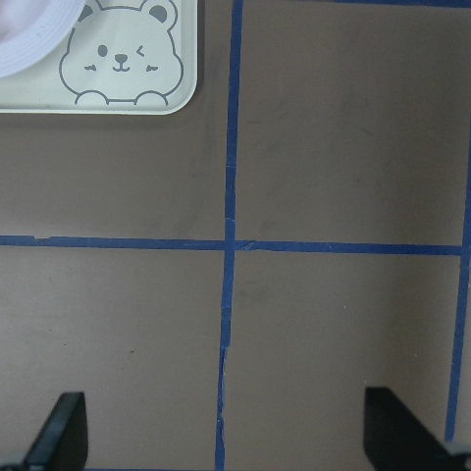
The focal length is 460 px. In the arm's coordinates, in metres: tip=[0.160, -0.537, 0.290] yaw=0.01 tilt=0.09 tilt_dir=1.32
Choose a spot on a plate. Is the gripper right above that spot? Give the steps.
Plate: at (13, 33)
Where the gripper would land: (195, 286)
Error right in the image ≈ -0.165 m
Error up in the image ≈ 0.242 m
Image right, in the arm's axes = (cos(yaw), sin(yaw)) = (cos(0.01), sin(0.01)) = (1.000, 0.010)
Image up, in the arm's axes = (-sin(yaw), cos(yaw)) = (-0.010, 1.000)
Move = error right × image right + error up × image up = -0.165 × (1.000, 0.010) + 0.242 × (-0.010, 1.000) = (-0.167, 0.240) m
Target = tip + move = (0.160, -0.537) + (-0.167, 0.240) = (-0.007, -0.297) m
Distance to move = √((-0.167)² + 0.240²) = 0.292 m
Lined up (within 0.02 m)? 0.292 ≥ 0.02, so no
